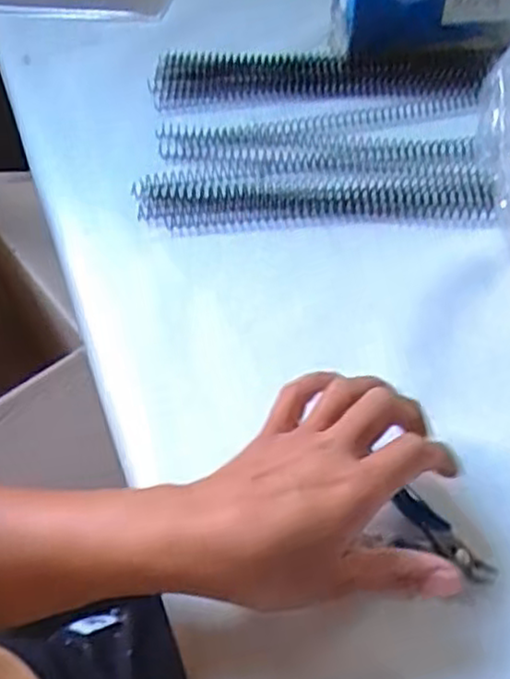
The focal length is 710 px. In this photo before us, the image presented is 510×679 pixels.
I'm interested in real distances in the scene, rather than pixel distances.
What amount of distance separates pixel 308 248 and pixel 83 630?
0.31 meters

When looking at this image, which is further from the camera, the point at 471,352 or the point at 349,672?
the point at 471,352

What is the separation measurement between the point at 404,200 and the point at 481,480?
21.8cm

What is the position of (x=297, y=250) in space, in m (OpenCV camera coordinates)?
(0.029, -0.062, 0.490)

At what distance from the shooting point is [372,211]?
20.14 inches

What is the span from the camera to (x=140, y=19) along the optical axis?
66.4 centimetres

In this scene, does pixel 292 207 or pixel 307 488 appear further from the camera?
pixel 292 207

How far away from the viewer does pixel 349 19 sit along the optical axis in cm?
59.8

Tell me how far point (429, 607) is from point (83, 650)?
0.25 metres

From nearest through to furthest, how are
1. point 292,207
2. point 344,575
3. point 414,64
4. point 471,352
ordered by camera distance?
1. point 344,575
2. point 471,352
3. point 292,207
4. point 414,64

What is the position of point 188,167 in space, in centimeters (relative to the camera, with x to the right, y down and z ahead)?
(-5.1, -13.2, 53.9)

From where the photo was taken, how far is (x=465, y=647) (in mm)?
339

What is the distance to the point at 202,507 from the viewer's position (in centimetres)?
30.9

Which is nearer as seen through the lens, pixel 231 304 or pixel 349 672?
pixel 349 672

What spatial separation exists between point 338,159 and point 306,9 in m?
0.28

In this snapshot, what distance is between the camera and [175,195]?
1.714ft

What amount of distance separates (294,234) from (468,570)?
252 millimetres

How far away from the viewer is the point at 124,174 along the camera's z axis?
696 millimetres

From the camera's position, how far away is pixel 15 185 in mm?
718

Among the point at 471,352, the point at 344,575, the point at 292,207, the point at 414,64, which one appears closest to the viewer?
the point at 344,575

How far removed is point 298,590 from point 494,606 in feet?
0.35

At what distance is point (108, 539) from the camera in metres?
0.30

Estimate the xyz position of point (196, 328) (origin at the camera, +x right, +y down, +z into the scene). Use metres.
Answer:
(-0.038, -0.007, 0.465)
